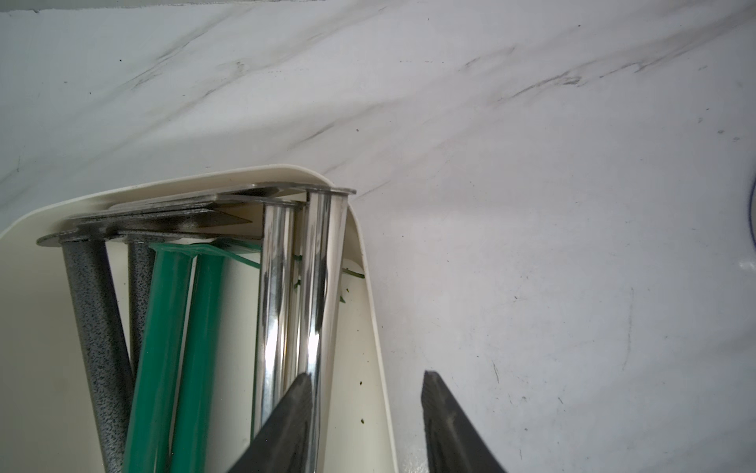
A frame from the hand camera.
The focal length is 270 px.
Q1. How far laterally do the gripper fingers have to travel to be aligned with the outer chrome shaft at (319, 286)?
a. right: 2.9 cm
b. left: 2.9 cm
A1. b.

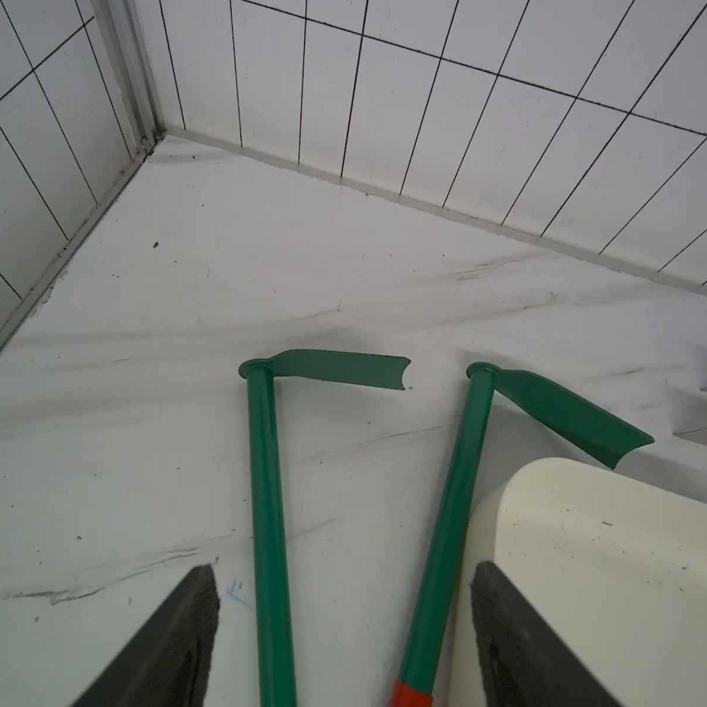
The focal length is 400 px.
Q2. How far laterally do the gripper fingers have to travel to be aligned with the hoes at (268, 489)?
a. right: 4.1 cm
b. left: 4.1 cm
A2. b.

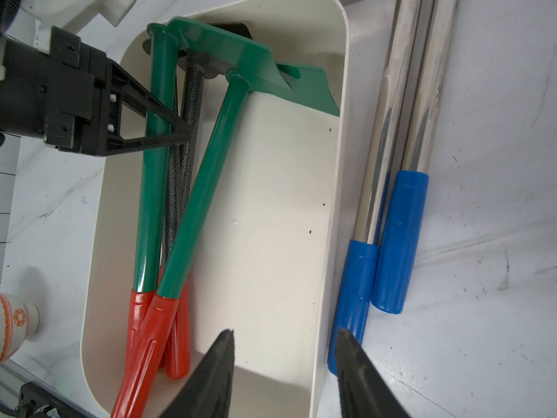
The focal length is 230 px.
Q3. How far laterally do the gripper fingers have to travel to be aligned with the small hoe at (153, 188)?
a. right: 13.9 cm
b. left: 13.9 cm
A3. b.

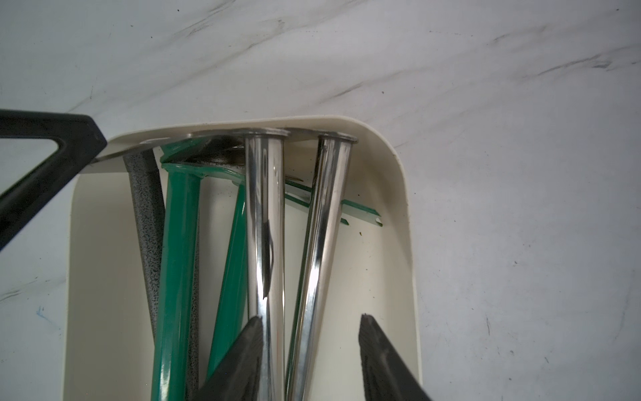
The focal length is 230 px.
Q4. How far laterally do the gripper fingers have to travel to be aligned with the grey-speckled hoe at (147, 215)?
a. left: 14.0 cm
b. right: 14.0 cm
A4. a.

